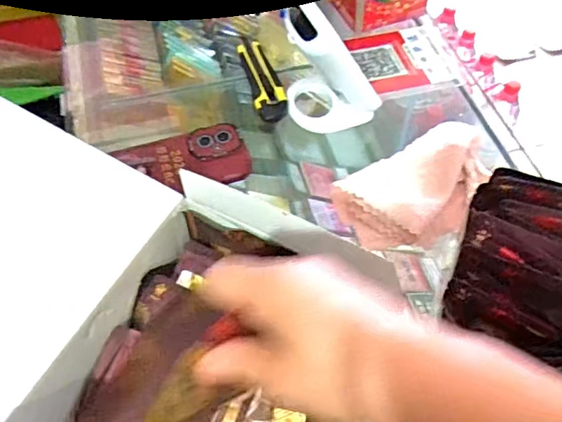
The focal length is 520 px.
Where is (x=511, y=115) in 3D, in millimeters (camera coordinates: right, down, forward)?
(458, -190, 1040)

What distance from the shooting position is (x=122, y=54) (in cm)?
77.4

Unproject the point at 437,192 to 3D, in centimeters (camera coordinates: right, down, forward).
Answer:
(16.3, -1.9, 54.5)

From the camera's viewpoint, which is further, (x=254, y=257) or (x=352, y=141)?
(x=352, y=141)

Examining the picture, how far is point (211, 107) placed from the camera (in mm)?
851

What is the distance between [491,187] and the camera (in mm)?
456

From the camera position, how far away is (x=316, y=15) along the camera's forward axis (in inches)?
20.60

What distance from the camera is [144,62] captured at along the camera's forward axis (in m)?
0.785

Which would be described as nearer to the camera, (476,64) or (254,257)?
(254,257)

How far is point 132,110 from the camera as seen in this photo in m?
0.744

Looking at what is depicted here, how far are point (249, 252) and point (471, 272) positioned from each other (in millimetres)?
176

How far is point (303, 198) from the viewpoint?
80.1 centimetres

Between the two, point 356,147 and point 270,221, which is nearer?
point 270,221

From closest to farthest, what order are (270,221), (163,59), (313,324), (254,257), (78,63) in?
(313,324), (270,221), (254,257), (78,63), (163,59)

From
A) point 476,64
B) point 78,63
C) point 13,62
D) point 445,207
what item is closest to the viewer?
point 445,207

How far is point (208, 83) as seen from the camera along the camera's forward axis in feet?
2.762

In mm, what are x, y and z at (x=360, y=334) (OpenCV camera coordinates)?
(35, 54, 229)

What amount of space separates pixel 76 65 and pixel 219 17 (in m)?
0.317

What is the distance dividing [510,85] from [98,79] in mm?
764

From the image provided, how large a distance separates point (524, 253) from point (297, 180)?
442mm

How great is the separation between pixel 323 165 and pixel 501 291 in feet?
1.770

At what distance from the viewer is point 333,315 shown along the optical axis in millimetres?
239

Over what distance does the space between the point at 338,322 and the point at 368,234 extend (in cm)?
32.0
